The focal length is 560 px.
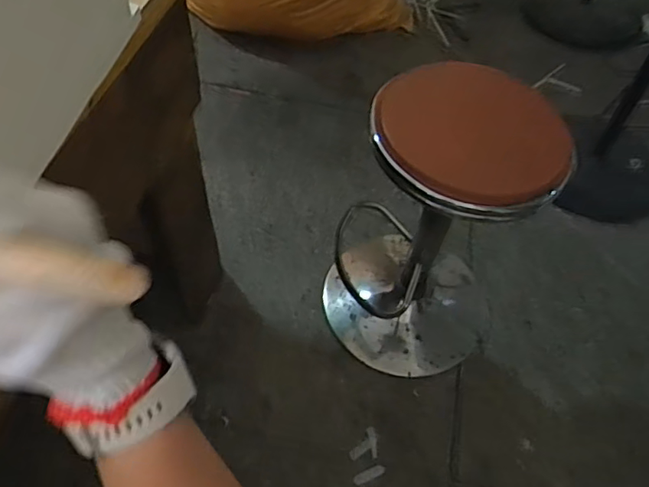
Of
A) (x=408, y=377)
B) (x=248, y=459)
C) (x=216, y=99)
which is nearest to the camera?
(x=248, y=459)

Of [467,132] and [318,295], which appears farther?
[318,295]

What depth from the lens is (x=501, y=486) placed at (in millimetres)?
1125

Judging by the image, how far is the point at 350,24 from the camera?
5.731ft

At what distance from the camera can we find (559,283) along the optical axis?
53.39 inches

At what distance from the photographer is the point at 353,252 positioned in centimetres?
134.5

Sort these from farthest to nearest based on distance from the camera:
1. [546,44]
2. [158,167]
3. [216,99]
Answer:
1. [546,44]
2. [216,99]
3. [158,167]

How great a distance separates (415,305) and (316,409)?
309mm

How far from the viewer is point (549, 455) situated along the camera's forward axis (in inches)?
45.40

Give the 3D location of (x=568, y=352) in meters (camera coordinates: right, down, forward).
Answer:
(0.520, 0.233, 1.196)

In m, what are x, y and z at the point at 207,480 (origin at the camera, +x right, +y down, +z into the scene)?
(-0.060, 0.121, 0.286)

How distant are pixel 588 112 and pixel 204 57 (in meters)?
1.14

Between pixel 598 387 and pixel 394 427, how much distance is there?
0.42 m

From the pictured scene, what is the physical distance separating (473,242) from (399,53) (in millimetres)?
720

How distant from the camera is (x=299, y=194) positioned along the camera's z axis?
1.44 m

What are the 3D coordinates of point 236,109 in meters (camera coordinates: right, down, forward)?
(-0.259, -0.391, 1.641)

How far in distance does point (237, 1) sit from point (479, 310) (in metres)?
1.12

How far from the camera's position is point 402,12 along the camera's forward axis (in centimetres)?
187.0

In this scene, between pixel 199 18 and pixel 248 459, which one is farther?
pixel 199 18

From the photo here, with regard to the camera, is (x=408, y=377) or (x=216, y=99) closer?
(x=408, y=377)

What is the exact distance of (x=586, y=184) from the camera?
5.159 ft

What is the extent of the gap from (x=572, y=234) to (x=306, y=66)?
2.976ft

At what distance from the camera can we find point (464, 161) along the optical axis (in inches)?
34.53
